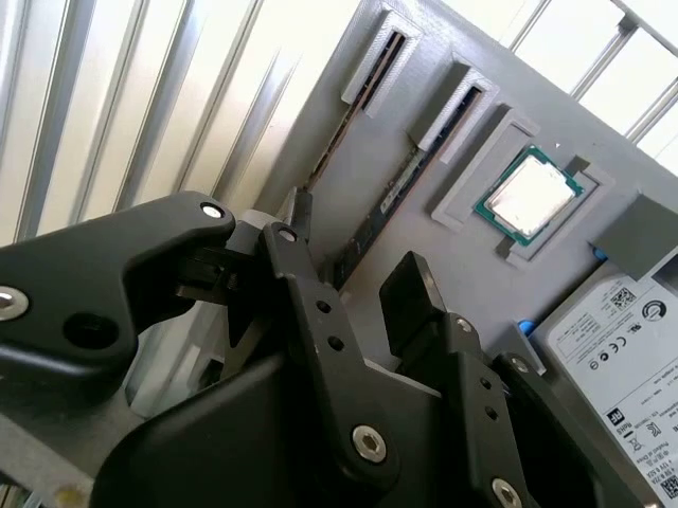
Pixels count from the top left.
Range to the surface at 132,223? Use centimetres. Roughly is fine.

Approx. 9 centimetres.

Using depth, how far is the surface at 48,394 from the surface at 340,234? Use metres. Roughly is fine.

Approx. 0.16 metres.

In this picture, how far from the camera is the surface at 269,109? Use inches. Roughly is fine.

Approx. 7 inches.

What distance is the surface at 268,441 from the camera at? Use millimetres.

Approx. 64 millimetres.

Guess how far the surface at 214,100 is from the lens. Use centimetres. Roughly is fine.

Approx. 19 centimetres.

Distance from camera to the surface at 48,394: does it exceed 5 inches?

No.

